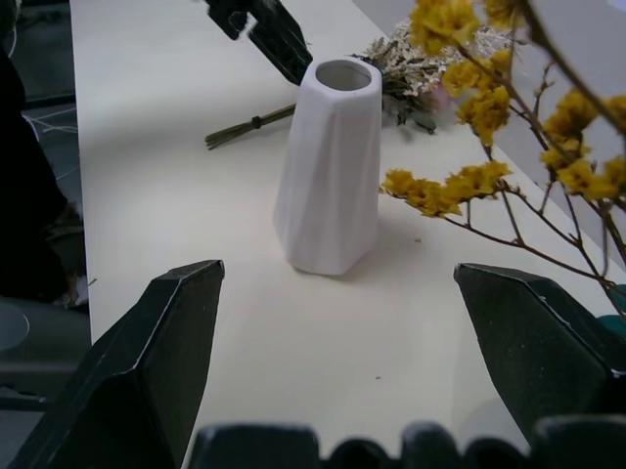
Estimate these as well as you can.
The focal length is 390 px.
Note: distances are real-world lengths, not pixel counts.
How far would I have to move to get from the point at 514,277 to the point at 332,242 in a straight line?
7.4 inches
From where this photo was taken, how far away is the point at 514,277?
3.1 inches
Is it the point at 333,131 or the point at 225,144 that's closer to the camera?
the point at 333,131
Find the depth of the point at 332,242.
10.5 inches
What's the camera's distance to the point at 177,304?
2.8 inches
